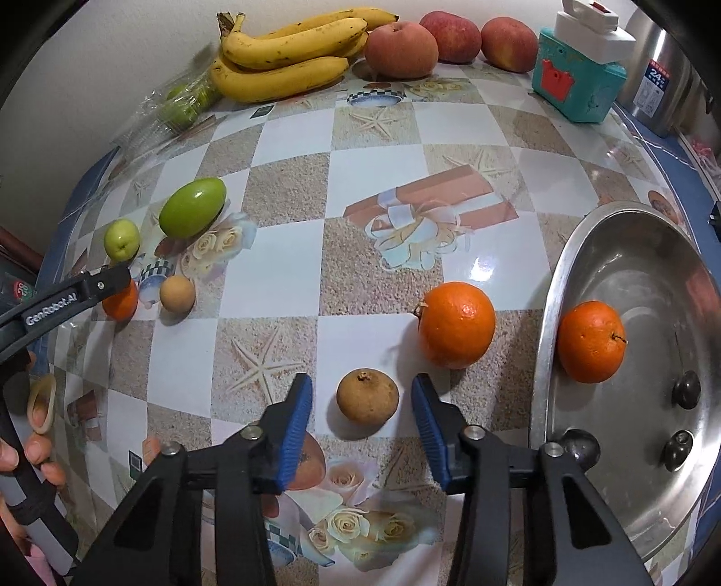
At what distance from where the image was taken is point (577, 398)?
0.107 metres

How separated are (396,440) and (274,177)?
18.7 centimetres

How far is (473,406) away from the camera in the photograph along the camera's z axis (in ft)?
0.390

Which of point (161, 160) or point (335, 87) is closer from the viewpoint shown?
point (335, 87)

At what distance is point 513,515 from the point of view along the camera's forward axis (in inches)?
3.80

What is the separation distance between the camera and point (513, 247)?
0.447 feet

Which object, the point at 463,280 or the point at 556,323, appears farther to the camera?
the point at 463,280

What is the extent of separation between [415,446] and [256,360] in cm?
9.4

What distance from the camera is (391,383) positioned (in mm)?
114

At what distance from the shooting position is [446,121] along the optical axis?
0.171 meters

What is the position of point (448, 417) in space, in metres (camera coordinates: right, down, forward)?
(0.030, 0.037, 0.085)

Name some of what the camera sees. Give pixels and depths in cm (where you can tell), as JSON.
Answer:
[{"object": "teal box", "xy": [578, 83]}, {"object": "small round brown fruit", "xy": [367, 402], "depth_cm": 10.7}, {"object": "steel bowl", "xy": [554, 288], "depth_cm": 9.6}]

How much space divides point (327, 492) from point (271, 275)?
0.124 m

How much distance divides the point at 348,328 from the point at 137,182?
0.324 m

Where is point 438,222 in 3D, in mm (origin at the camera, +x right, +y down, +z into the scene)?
(45, -50, 148)

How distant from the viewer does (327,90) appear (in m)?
0.208

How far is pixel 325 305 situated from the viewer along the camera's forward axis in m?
0.145

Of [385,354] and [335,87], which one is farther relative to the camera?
[335,87]
